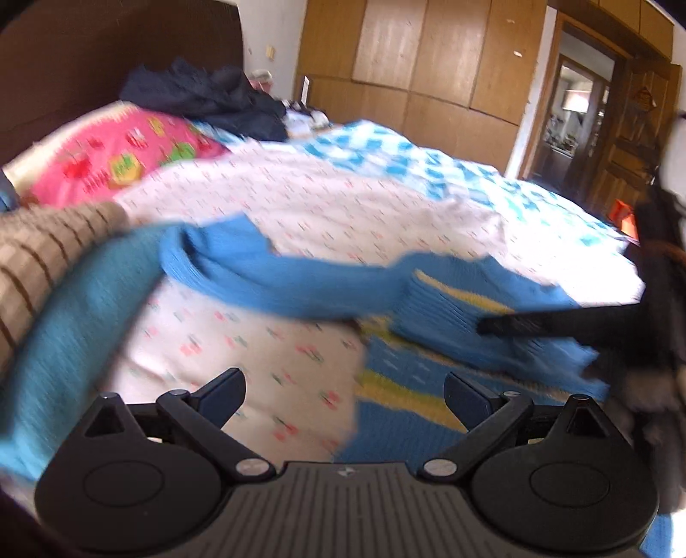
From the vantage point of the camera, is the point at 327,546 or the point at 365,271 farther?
the point at 365,271

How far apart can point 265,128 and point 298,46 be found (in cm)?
176.0

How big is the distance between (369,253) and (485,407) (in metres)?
0.29

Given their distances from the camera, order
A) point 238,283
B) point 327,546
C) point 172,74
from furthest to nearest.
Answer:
point 172,74, point 238,283, point 327,546

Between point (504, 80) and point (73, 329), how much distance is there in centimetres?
247.7

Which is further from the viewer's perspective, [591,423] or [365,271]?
[365,271]

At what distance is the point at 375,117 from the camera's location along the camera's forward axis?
2.01m

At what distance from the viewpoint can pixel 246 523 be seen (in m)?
0.04

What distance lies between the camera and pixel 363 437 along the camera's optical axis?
0.18 meters

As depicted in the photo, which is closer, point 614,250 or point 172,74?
point 172,74

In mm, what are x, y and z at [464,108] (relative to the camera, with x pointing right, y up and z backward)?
(825, 1319, -1832)

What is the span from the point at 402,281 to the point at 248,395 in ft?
0.62

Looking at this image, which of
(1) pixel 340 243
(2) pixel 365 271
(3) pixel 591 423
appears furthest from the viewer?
(1) pixel 340 243

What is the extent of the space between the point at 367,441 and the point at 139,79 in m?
0.82

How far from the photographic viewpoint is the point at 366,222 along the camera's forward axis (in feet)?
1.45

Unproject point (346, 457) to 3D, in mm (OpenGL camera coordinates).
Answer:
(1, -91, -167)

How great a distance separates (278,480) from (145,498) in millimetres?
28

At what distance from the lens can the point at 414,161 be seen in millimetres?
883

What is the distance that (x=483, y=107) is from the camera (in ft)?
5.87

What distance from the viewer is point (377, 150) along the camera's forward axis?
3.084ft

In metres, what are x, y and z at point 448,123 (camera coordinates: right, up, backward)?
(0.722, 1.226, -1.925)

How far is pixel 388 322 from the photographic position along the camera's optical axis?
26.8 centimetres

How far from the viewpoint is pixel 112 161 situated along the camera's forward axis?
1.235 ft
